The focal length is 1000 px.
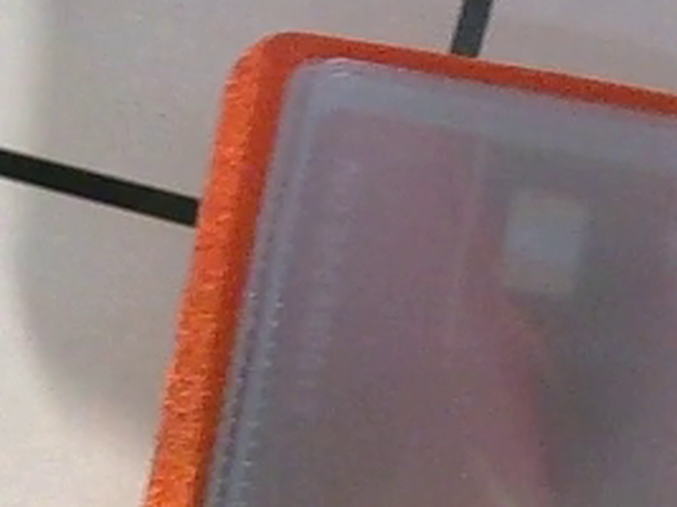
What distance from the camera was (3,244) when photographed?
140mm

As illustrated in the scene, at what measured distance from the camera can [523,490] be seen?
109 millimetres

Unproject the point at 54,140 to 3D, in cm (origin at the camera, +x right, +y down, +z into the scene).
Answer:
(-3.9, -1.6, 14.1)

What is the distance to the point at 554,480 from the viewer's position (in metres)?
0.11

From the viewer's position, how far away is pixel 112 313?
13.6 cm

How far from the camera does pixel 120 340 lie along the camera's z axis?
0.442 feet

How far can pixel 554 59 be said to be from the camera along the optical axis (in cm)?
12.9

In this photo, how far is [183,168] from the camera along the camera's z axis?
5.37 inches

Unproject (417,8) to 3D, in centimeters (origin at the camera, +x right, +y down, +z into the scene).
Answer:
(1.0, -3.2, 13.3)

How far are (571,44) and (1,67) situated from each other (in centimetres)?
7.9

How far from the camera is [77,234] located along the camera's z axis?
13.8cm

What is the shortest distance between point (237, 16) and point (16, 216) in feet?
0.14

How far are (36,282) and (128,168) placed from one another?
0.066ft

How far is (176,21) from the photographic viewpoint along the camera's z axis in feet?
0.46

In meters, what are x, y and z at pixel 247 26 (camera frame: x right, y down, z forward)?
(-0.012, -0.031, 0.138)
